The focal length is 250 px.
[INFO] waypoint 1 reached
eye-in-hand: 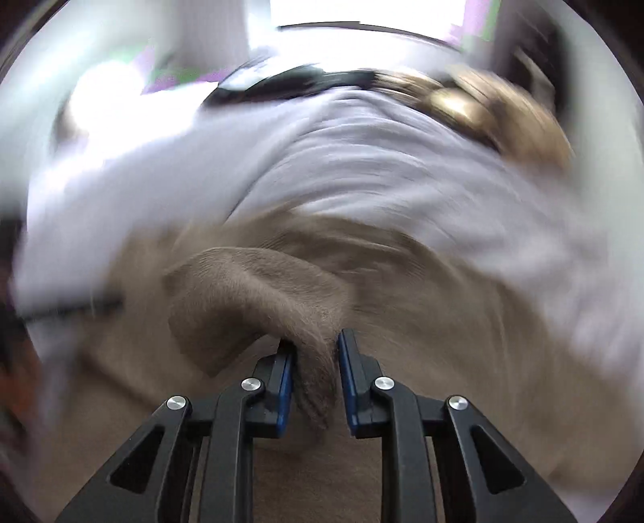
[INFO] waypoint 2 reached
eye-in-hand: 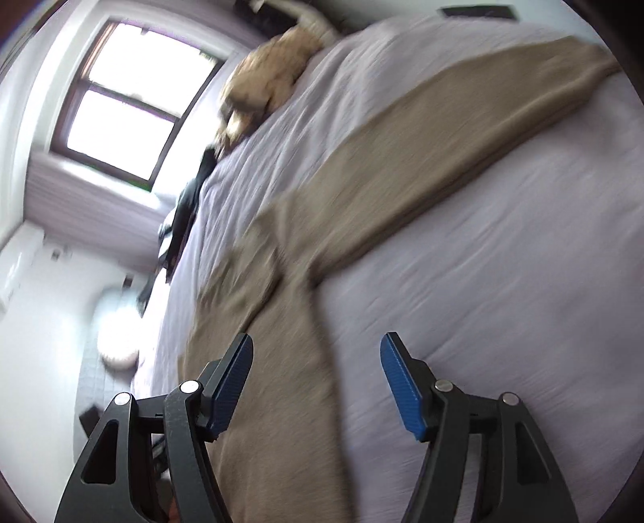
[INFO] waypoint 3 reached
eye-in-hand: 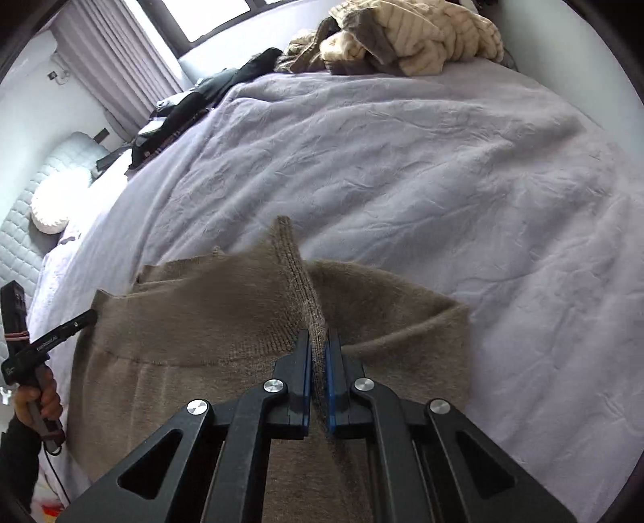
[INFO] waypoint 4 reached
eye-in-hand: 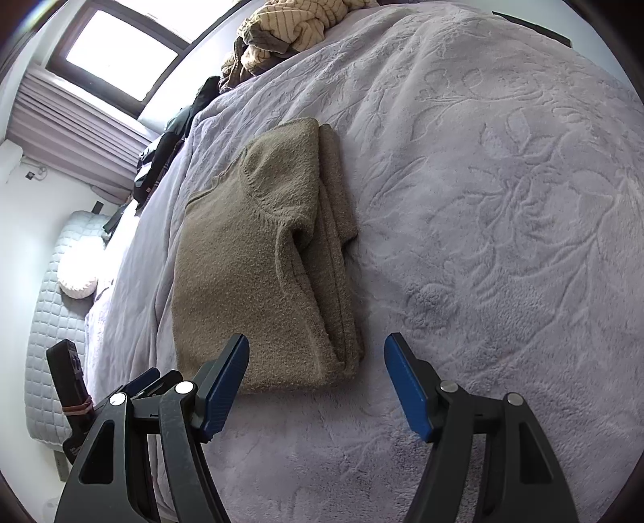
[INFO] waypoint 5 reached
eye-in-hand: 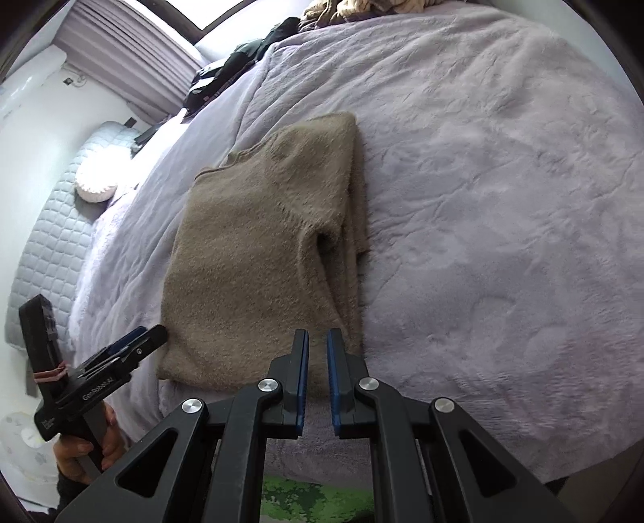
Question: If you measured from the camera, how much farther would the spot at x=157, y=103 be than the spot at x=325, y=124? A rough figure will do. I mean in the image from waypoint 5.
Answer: Around 1.23 meters, I think.

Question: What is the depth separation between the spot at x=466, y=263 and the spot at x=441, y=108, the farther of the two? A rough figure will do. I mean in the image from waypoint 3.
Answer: That's about 0.04 meters.

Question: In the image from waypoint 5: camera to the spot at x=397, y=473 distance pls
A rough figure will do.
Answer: That's 0.04 meters.

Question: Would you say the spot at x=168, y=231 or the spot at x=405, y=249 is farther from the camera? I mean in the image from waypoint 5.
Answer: Looks like the spot at x=168, y=231.

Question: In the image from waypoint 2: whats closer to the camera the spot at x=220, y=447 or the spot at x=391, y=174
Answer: The spot at x=391, y=174 sits closer.

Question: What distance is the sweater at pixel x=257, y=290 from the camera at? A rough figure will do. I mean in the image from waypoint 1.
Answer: Roughly 0.12 meters from the viewpoint.

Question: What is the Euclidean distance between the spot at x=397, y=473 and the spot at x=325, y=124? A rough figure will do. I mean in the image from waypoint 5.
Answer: ~0.25 meters

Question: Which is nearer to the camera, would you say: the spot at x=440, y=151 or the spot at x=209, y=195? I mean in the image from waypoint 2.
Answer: The spot at x=440, y=151 is closer.

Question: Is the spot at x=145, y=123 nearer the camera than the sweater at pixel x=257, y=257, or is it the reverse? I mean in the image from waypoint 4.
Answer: The closer one is the sweater at pixel x=257, y=257.

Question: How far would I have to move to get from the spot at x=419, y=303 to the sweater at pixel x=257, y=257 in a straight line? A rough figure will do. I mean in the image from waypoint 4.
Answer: approx 0.12 meters

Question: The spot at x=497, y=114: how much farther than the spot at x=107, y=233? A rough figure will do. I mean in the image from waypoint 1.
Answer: About 0.09 meters.

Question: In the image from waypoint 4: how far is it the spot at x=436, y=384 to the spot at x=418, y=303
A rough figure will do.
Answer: Just about 0.05 meters.

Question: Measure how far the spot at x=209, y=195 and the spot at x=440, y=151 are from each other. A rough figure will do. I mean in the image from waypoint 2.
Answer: They're about 0.82 meters apart.

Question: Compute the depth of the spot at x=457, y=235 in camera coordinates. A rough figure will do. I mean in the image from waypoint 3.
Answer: 0.15 meters, roughly.

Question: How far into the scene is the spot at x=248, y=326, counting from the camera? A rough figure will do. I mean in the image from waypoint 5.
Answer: I'd estimate 0.16 meters.

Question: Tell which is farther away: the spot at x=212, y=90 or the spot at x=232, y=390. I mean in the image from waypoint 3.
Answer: The spot at x=212, y=90 is further.

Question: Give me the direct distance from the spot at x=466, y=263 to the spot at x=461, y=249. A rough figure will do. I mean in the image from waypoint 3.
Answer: About 0.01 meters, straight-line.

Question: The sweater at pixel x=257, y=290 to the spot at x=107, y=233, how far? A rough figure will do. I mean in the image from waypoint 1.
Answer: ~0.28 meters

